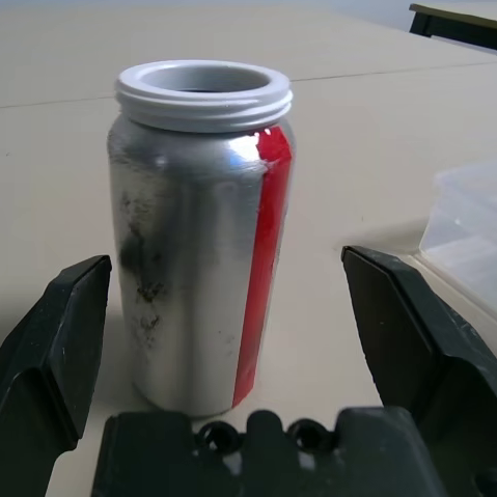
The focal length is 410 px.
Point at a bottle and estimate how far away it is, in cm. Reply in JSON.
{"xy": [203, 238], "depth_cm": 10.7}
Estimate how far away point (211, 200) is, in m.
0.101
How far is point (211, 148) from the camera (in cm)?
9.7
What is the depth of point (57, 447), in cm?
8.6
